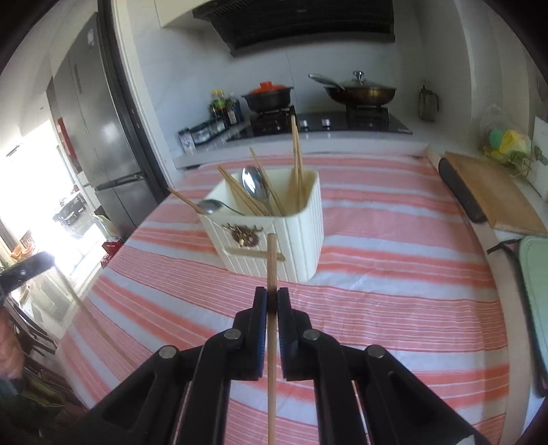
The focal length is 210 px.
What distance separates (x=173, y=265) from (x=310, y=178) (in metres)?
0.309

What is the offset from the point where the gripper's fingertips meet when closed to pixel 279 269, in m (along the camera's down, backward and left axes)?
(0.011, -0.168, -0.012)

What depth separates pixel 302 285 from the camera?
0.303 meters

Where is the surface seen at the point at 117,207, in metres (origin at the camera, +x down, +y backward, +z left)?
(-0.209, -1.200, 1.081)

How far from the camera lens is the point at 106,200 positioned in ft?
3.948

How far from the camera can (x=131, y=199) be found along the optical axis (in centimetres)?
106.7

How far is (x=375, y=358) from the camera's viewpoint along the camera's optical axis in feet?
0.199

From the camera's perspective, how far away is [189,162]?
33.00 inches

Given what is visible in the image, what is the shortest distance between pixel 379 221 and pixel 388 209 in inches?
1.93

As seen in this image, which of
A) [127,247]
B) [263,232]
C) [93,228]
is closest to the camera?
[263,232]

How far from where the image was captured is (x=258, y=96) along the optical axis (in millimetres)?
767

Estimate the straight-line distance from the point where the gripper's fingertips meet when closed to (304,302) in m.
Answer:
0.170

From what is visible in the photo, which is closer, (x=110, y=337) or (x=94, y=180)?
(x=110, y=337)

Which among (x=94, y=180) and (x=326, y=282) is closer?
(x=326, y=282)

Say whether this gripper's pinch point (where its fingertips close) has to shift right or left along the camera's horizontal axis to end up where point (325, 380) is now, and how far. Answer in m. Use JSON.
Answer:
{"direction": "right", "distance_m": 0.017}

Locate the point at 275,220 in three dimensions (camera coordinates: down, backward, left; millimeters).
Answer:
(-18, -235, -5)

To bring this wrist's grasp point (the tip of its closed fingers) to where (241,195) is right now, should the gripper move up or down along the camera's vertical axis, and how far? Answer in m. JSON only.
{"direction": "up", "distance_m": 0.104}

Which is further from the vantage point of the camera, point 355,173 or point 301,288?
point 355,173

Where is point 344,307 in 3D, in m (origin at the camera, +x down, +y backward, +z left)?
(0.096, -0.260, -0.100)

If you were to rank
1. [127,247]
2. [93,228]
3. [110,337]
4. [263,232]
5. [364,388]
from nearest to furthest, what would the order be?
[364,388] → [263,232] → [110,337] → [127,247] → [93,228]

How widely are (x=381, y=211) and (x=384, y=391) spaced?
39.6 centimetres

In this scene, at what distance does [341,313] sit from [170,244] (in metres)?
0.389

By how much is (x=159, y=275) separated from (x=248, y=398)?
297 millimetres

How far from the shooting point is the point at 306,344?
0.073m

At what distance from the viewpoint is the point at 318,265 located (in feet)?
1.065

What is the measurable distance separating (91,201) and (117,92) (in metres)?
2.161

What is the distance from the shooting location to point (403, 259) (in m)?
0.287
